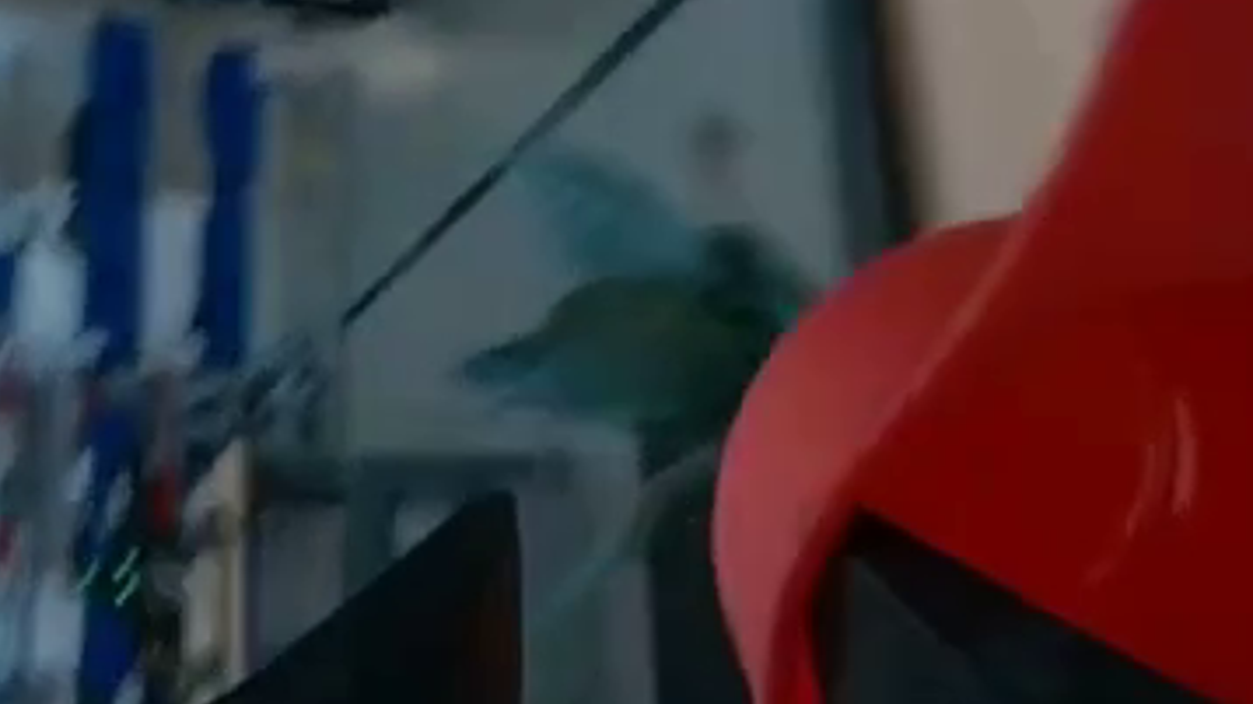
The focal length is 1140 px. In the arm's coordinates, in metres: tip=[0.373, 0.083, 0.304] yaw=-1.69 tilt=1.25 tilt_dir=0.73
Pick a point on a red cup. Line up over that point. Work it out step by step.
Red cup: pixel (1174, 523)
Spot straight below the gripper: (1211, 588)
Gap right in the image ≈ -0.002 m
Gap up in the image ≈ 0.008 m
Image right, in the arm's axes = (cos(yaw), sin(yaw)) = (cos(-1.69), sin(-1.69)) = (-0.119, -0.993)
Image up, in the arm's axes = (-sin(yaw), cos(yaw)) = (0.993, -0.119)
Move = gap right × image right + gap up × image up = -0.002 × (-0.119, -0.993) + 0.008 × (0.993, -0.119) = (0.008, 0.001) m
Goal = tip + move = (0.373, 0.083) + (0.008, 0.001) = (0.381, 0.084) m
Distance to move = √(0.008² + 0.001²) = 0.008 m
Lined up before moving (within 0.02 m)? 0.008 < 0.02, so yes
